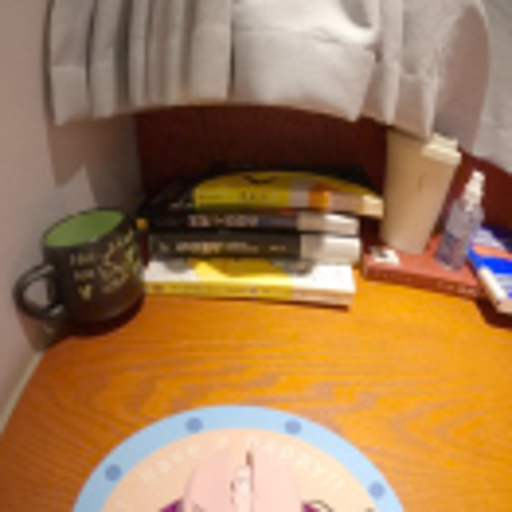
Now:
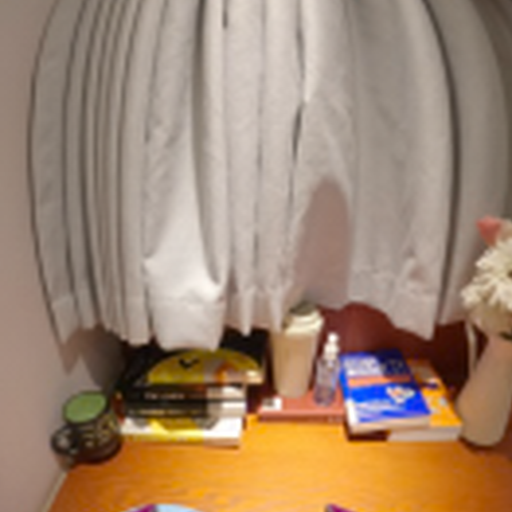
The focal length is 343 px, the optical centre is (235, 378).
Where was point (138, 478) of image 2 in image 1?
[176, 357]
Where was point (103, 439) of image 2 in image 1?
[112, 284]
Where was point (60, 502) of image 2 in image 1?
[27, 407]
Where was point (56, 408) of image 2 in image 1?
[32, 237]
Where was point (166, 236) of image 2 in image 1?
out of view
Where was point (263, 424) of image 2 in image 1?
[374, 282]
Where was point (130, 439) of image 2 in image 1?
[159, 291]
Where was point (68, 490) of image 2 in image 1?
[41, 385]
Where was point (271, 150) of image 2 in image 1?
out of view
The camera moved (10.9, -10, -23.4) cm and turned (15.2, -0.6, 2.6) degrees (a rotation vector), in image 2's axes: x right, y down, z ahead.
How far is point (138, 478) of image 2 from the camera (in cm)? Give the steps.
Same point in image 1: (176, 357)
Lens distortion: too large to triangulate
Estimated depth ~ 51.6 cm
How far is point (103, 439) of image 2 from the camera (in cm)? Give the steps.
Same point in image 1: (112, 284)
Lens distortion: too large to triangulate
Estimated depth ~ 51.9 cm
